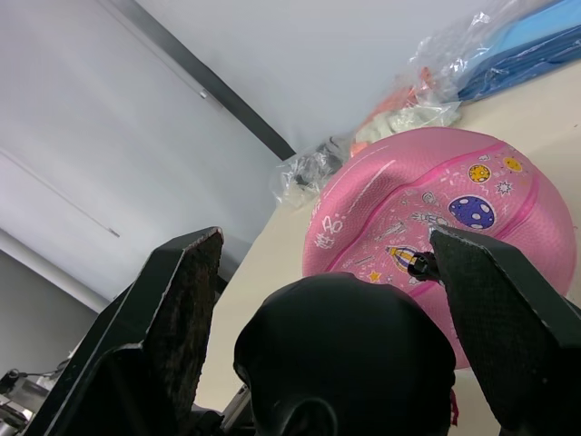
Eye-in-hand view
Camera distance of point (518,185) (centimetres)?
18.6
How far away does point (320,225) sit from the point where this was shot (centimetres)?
26.7
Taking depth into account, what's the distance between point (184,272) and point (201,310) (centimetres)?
1.3
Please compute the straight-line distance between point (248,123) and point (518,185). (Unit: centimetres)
104.0
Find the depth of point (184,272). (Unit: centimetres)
7.2
